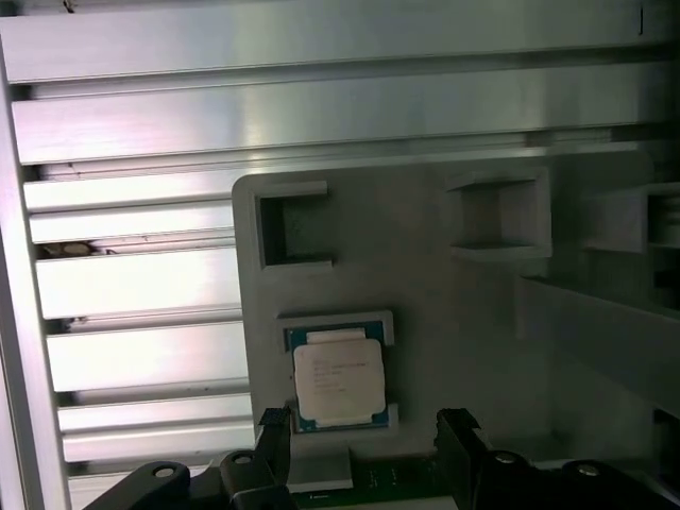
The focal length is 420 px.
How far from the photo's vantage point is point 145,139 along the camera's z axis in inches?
8.30

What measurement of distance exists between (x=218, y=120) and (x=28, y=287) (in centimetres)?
13.2

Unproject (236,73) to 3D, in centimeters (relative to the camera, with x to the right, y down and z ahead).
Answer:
(-5.2, -9.3, 20.9)

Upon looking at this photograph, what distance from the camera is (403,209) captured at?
0.697 feet

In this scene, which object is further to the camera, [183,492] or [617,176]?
[617,176]

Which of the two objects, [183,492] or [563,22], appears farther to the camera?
[563,22]

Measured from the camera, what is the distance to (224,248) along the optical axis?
217 mm

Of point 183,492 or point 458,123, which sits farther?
point 458,123

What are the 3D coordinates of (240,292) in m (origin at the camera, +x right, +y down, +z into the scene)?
(-0.051, 0.017, 0.215)

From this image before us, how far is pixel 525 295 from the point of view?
0.21 meters

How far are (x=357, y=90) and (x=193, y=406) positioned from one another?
18.8cm

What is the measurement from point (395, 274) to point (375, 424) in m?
0.08

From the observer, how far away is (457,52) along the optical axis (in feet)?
0.69

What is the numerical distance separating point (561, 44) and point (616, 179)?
0.245 ft

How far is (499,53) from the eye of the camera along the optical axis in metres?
0.21

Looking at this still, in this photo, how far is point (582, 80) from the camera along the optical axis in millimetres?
215

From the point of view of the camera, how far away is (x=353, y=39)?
0.686 ft

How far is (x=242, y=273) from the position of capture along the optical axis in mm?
214

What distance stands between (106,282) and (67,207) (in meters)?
0.04

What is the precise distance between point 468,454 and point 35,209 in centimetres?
23.0

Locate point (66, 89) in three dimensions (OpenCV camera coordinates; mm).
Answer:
(-137, -86, 209)
